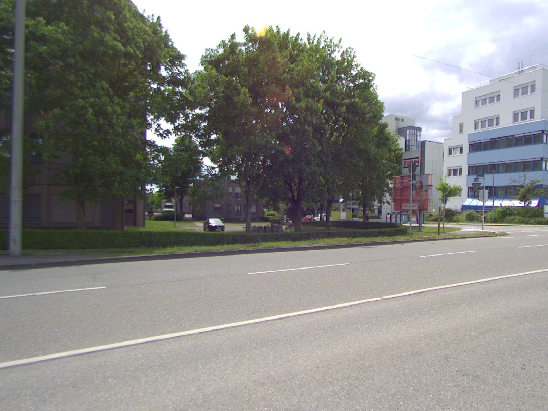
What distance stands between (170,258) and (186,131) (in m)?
9.93

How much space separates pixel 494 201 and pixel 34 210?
56.1 meters

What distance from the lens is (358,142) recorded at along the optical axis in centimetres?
2251

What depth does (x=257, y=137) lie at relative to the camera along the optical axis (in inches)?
648

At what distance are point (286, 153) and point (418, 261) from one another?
9634 millimetres

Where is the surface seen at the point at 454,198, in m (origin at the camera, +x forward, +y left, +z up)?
(58.14, -32.17, 1.20)

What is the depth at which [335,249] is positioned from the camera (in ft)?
38.6

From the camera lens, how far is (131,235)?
620 inches

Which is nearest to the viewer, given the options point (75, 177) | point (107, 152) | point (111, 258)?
point (111, 258)

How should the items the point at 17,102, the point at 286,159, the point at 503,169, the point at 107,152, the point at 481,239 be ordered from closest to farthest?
the point at 17,102
the point at 107,152
the point at 481,239
the point at 286,159
the point at 503,169

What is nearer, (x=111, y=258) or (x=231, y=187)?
(x=111, y=258)

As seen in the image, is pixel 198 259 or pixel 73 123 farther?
pixel 73 123

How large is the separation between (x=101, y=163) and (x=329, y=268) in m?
9.14

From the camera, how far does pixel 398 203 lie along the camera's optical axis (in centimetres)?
3006

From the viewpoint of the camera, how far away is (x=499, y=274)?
713cm

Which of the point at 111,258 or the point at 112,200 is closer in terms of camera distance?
the point at 111,258

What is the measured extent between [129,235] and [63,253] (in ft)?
13.4

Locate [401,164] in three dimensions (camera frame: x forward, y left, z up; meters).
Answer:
(29.86, -11.54, 3.58)

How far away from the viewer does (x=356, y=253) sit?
10.9 meters

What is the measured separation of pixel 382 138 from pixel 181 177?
120ft

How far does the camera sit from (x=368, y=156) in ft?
81.3

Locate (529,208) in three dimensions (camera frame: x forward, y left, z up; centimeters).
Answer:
(3809, -3036, -30)

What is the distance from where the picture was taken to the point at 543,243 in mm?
13679
